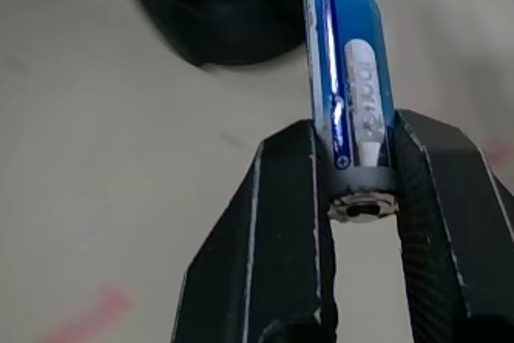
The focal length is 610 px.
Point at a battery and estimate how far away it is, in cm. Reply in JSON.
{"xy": [344, 33], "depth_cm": 10.5}
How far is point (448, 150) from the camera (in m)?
0.081
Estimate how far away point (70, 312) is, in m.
0.136
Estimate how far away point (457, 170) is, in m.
0.076
